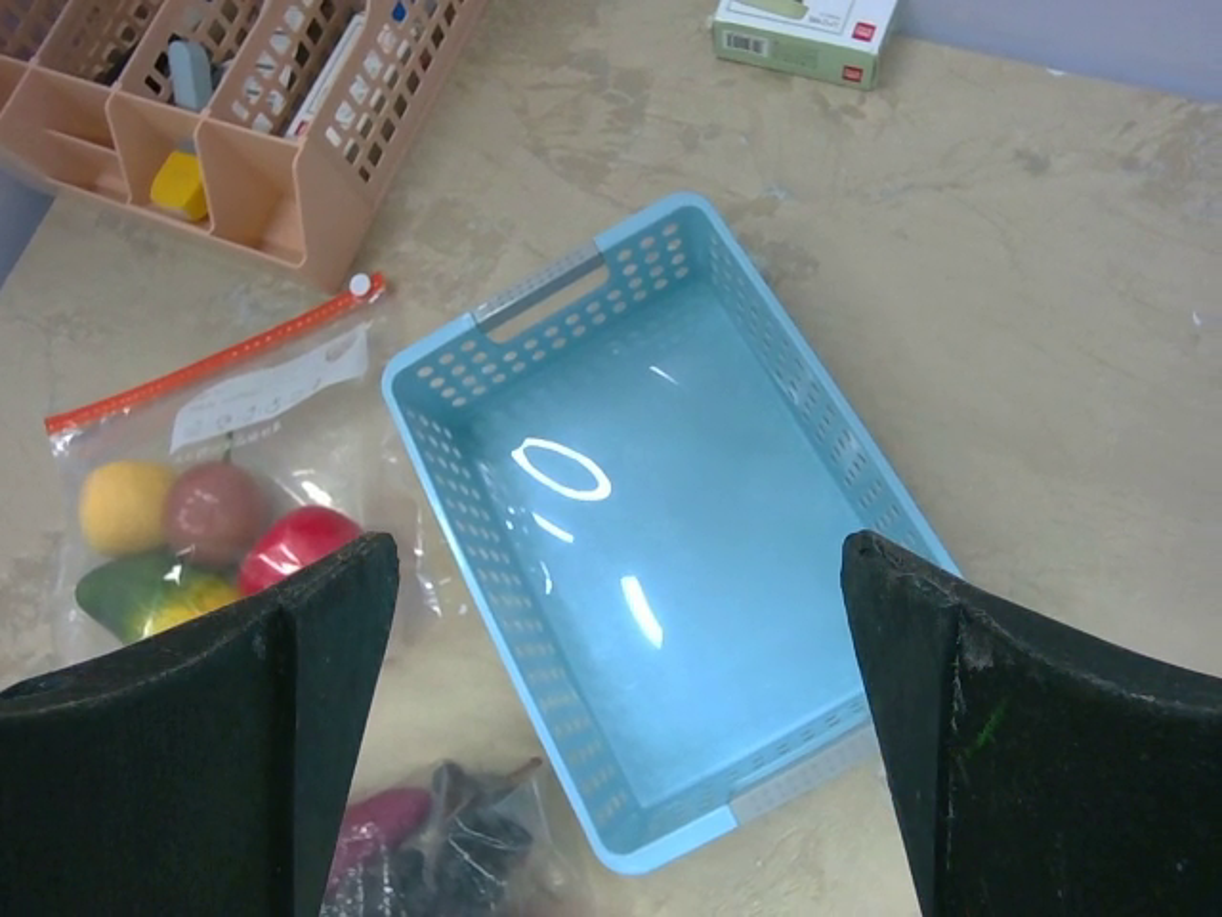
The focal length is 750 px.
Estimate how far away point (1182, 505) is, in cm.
40.8
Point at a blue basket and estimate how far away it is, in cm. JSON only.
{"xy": [652, 472], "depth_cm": 46.4}
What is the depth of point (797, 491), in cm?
44.5
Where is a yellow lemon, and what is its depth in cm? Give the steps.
Pixel: (125, 495)
Endpoints: (115, 554), (131, 462)
Span in the image = √((131 − 115)² + (554 − 462)²) = 93 px
Real span ≈ 5.9 cm
Depth = focal length × real span / span in the image = 750 × 5.9 / 93 = 47.6 cm
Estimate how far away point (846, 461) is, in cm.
40.4
